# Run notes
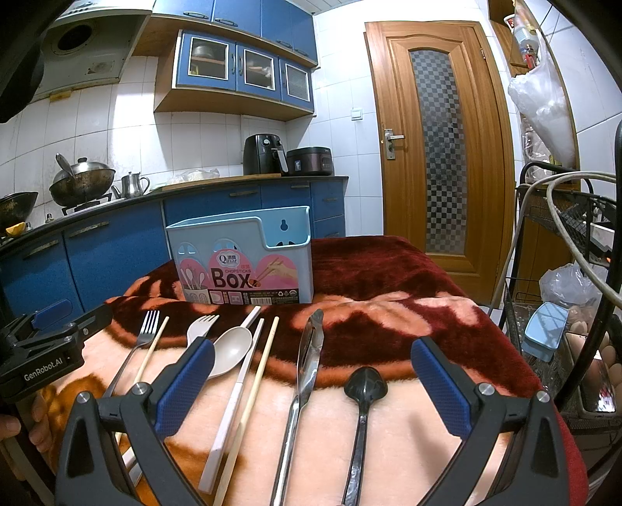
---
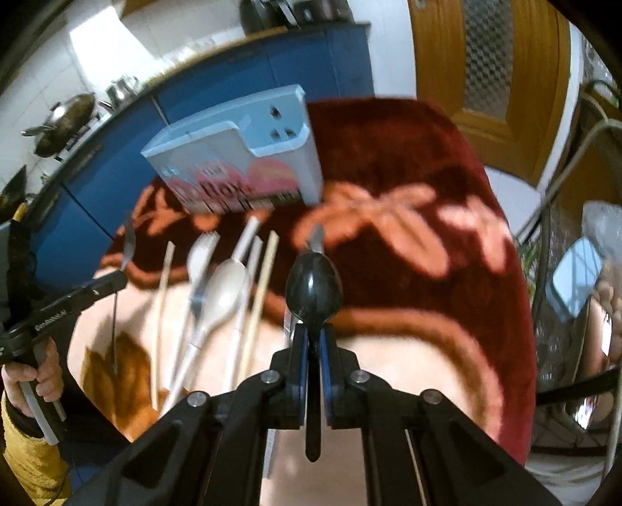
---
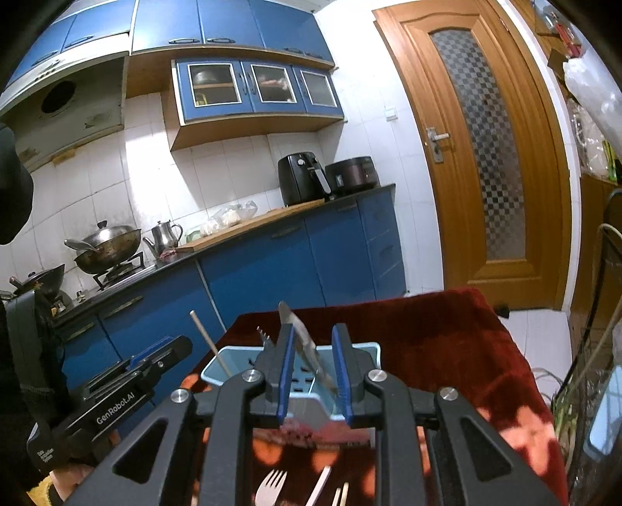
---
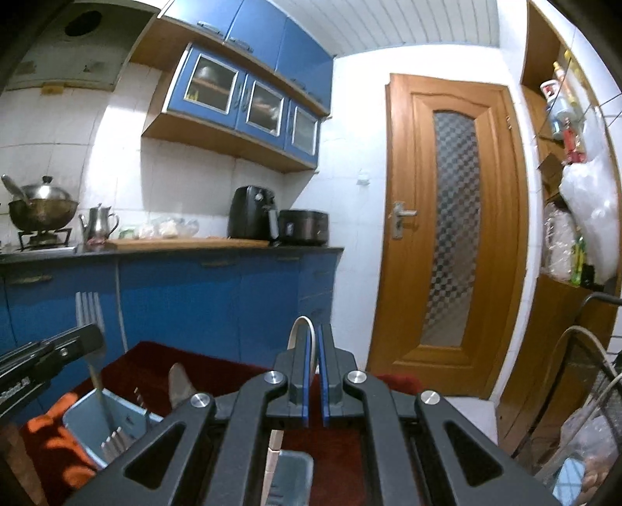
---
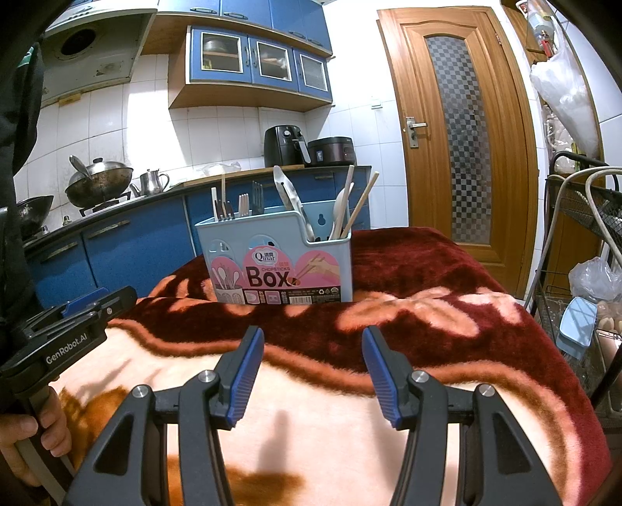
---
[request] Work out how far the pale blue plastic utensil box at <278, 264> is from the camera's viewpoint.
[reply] 0.266 metres
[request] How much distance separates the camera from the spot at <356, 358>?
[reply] 0.180 metres
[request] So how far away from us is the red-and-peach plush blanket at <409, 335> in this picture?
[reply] 0.196 metres
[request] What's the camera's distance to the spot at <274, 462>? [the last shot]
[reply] 0.103 metres
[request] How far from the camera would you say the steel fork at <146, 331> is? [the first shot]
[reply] 0.227 metres
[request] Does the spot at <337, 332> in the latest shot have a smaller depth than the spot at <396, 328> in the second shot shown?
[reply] No
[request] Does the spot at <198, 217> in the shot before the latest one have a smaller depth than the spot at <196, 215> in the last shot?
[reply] No
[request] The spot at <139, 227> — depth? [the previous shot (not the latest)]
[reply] 0.710 metres
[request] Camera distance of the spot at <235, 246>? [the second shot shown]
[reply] 0.232 metres
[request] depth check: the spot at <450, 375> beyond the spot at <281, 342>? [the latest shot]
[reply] No
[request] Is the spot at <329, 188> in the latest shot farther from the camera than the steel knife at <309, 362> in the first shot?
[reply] Yes
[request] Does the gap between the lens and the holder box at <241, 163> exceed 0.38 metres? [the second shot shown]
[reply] No
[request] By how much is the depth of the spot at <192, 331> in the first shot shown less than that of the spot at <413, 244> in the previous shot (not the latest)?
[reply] 0.876 metres
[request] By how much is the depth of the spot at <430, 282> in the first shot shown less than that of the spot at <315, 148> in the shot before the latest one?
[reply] 1.163 metres
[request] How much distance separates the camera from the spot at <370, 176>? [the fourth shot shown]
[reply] 1.352 metres
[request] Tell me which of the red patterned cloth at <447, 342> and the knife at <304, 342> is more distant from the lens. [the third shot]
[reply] The red patterned cloth
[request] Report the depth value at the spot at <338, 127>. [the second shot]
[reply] 0.325 metres
